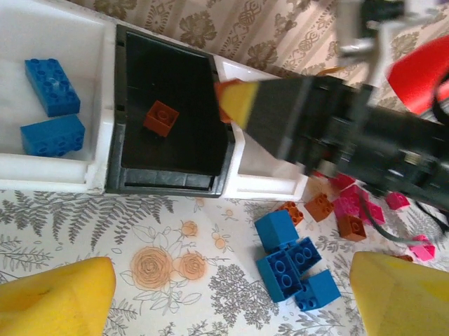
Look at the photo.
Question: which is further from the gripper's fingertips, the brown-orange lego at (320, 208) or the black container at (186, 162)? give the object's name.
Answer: the brown-orange lego

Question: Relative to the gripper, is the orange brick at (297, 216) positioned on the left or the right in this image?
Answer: right

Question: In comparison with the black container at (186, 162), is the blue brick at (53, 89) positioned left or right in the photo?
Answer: left

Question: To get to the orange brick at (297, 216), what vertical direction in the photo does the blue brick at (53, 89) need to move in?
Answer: down

